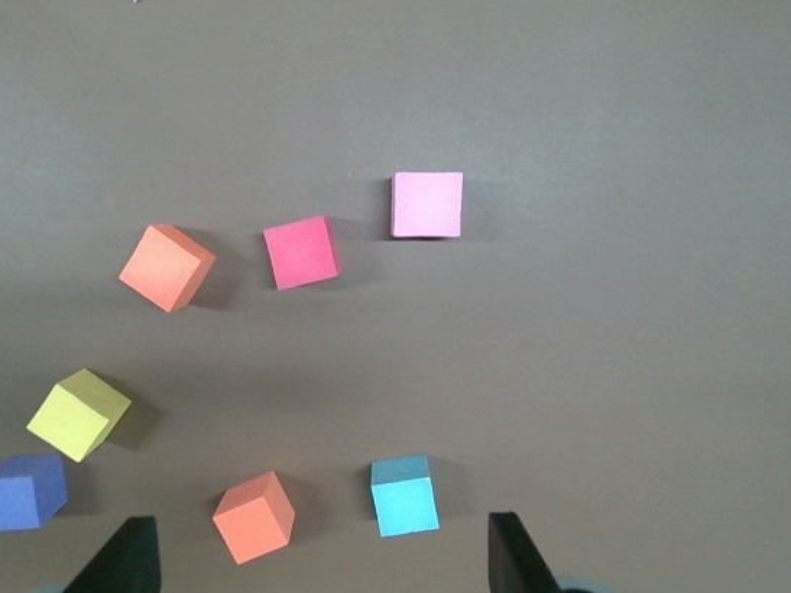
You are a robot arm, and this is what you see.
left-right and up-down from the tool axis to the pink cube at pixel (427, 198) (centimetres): right 7.5, up 12.8
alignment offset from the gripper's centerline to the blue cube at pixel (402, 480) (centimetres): right 5.6, down 15.2
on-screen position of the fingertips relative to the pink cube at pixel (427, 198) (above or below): below
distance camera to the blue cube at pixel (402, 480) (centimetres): 56.7
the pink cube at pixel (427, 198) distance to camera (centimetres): 51.8
